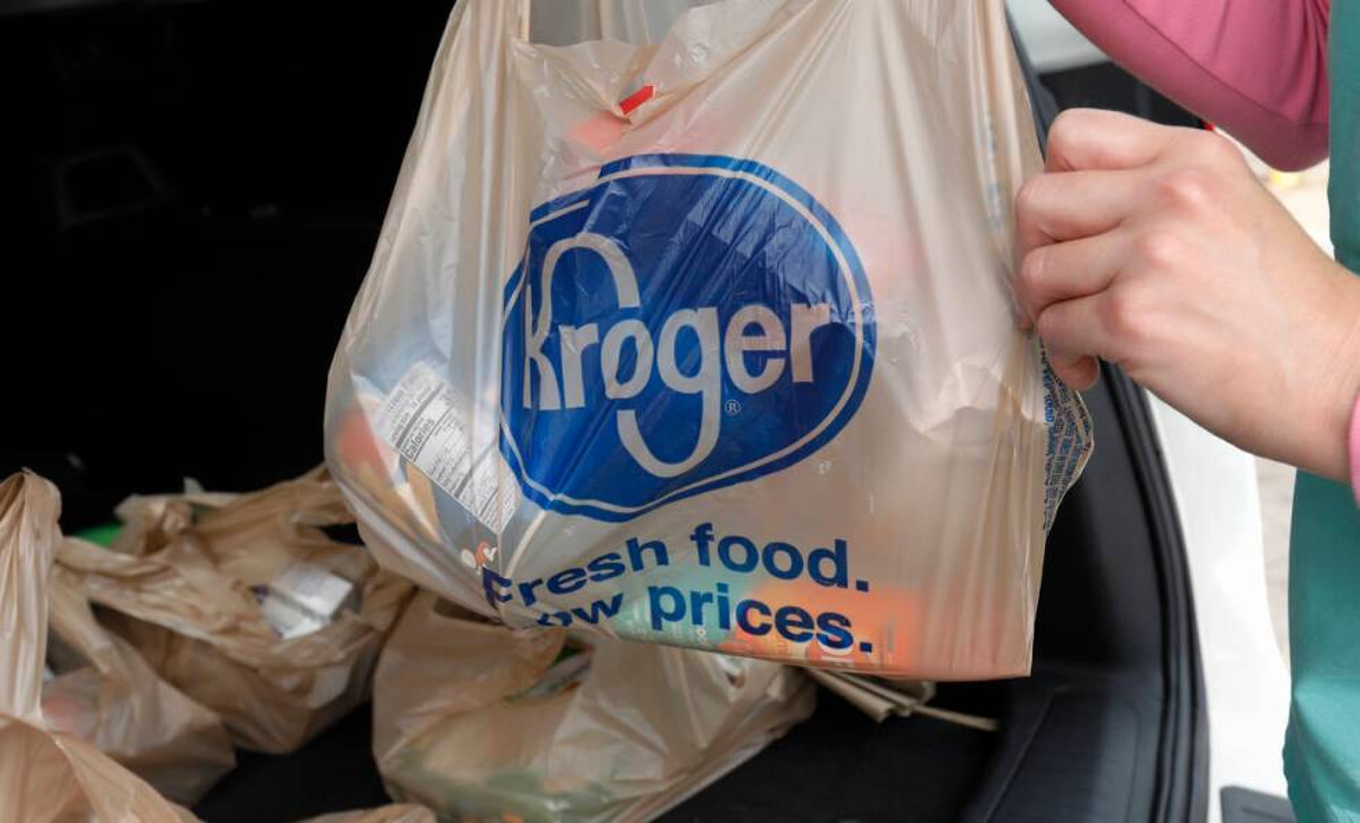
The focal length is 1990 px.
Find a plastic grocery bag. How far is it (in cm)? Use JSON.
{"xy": [242, 611], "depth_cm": 161.2}
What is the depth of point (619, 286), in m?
1.054
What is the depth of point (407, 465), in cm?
110.0
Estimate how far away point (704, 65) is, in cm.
104.3
